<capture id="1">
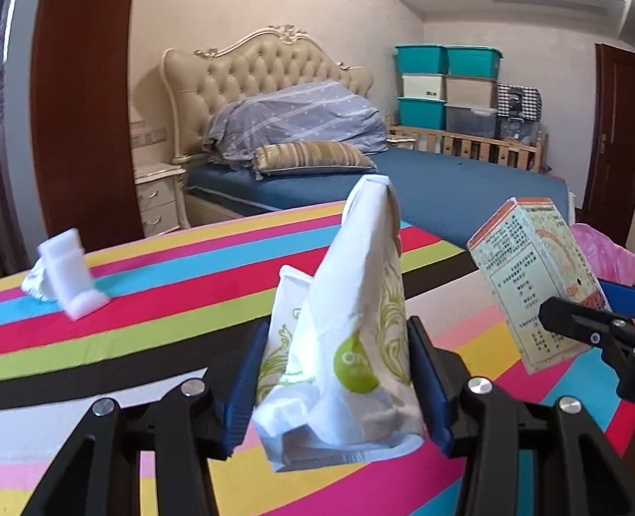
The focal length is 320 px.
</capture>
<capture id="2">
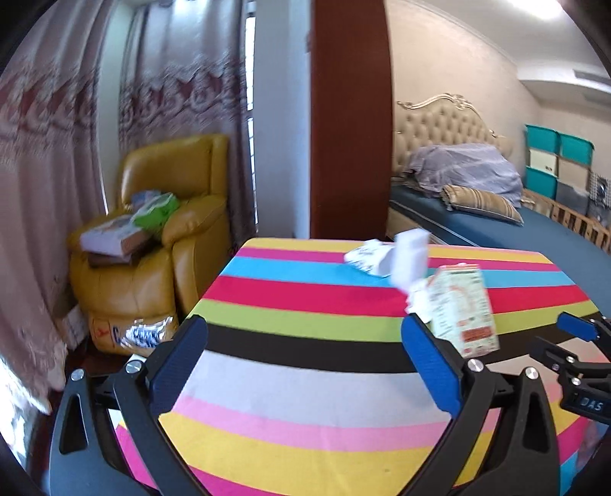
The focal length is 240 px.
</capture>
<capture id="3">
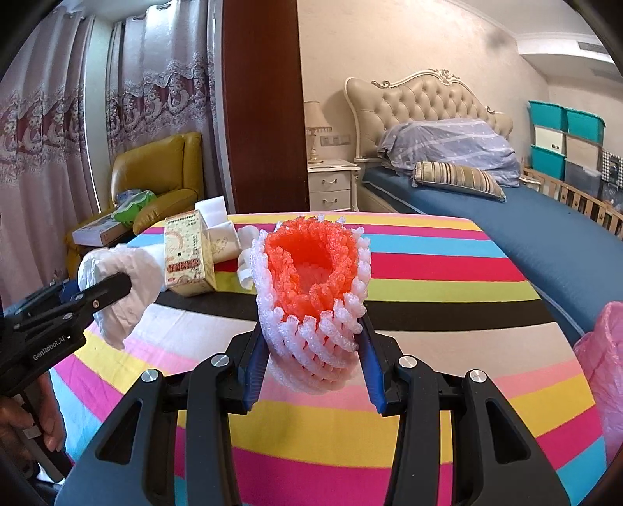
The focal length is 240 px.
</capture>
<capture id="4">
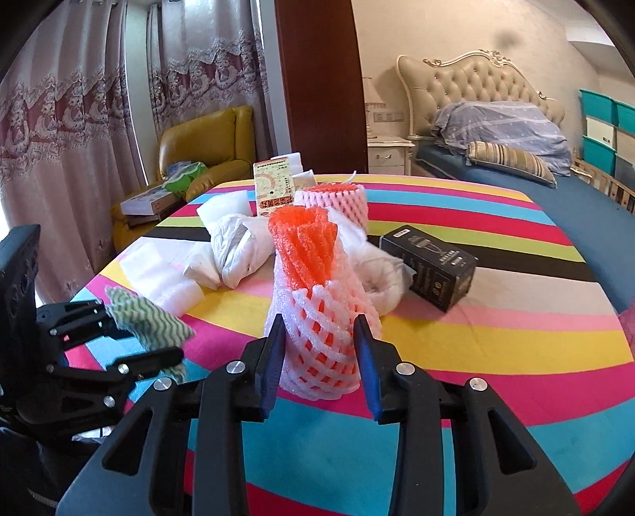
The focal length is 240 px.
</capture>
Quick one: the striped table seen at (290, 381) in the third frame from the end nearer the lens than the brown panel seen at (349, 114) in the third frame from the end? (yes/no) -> yes
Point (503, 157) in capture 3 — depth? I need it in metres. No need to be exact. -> 1.30
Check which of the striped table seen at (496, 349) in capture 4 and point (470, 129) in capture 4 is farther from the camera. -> point (470, 129) in capture 4
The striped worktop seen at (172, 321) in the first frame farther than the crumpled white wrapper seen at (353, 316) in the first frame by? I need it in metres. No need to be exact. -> 0.20
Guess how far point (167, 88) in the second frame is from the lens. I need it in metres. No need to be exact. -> 1.23
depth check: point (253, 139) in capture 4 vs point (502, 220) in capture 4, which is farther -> point (253, 139) in capture 4
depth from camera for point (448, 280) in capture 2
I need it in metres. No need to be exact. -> 0.20
